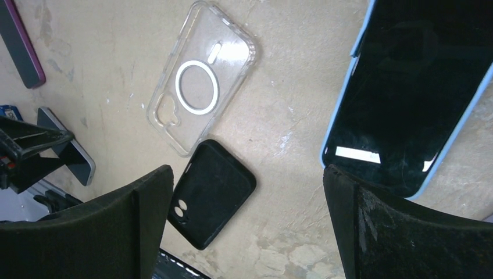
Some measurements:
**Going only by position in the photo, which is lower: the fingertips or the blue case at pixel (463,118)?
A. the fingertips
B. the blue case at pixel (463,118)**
A

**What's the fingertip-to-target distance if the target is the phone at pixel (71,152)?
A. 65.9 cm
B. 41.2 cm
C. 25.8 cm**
B

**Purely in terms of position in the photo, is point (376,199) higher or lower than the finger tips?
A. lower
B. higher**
A

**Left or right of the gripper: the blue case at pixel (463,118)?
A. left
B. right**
B

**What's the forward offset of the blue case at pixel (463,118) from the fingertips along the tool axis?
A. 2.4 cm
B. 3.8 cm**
A

